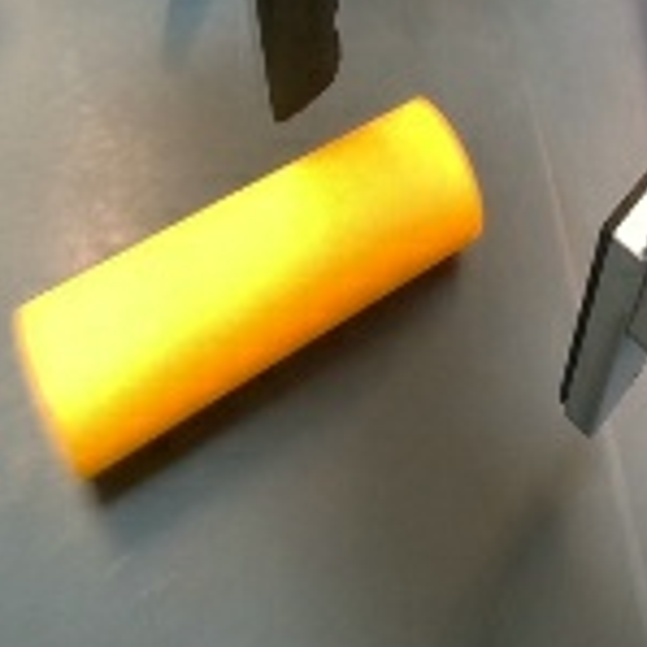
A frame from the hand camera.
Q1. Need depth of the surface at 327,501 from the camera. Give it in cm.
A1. around 14.4 centimeters

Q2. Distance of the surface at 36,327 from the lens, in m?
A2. around 0.142 meters

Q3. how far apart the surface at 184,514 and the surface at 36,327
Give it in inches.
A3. around 1.6 inches

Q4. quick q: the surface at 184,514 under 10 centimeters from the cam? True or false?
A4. false

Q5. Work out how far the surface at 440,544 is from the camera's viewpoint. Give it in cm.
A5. around 13.7 centimeters

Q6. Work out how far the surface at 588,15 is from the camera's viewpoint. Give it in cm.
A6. around 21.6 centimeters

